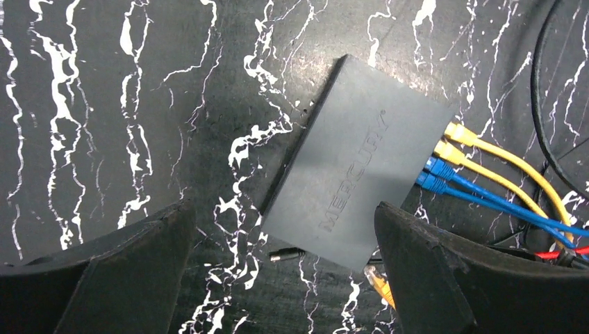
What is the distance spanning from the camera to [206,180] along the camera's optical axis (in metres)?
0.267

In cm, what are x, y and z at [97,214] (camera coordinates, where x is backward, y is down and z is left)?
(-27.0, 4.0, 17.4)

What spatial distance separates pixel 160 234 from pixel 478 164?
0.278 metres

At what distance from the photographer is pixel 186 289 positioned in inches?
11.49

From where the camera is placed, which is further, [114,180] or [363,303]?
[363,303]

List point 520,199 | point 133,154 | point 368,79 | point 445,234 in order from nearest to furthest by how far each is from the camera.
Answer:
point 445,234
point 368,79
point 133,154
point 520,199

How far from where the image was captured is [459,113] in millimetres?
262

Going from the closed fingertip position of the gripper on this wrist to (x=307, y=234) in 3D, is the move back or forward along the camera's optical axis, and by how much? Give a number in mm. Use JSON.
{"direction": "forward", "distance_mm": 107}

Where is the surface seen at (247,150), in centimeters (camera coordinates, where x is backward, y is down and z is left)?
(-26.2, -1.7, 3.6)

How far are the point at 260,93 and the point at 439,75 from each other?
15.3cm

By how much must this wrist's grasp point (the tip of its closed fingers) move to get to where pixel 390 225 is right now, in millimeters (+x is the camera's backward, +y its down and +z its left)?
(21, 6, -46)

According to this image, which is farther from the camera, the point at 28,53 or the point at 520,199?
the point at 520,199

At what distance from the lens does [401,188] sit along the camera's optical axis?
25.0 centimetres

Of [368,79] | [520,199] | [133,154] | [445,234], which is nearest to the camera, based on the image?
[445,234]

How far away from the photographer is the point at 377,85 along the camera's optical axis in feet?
0.752

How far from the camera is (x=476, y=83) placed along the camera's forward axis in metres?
0.257

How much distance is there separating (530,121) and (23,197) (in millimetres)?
459

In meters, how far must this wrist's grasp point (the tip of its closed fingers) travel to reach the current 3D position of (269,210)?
0.104

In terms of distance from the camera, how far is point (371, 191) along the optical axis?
250 millimetres

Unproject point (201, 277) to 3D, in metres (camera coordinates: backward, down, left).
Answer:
(-0.290, 0.104, 0.084)

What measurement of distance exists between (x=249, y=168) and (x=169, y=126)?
0.077m

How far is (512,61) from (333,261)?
23.1 centimetres

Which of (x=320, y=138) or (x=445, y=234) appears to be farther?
(x=320, y=138)

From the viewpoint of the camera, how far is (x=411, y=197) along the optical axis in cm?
27.9

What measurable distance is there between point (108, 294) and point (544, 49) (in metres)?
0.341

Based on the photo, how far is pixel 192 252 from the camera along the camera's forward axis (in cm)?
28.3

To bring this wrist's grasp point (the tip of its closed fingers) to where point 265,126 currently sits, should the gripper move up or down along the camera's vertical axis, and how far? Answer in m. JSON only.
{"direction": "up", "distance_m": 0.055}
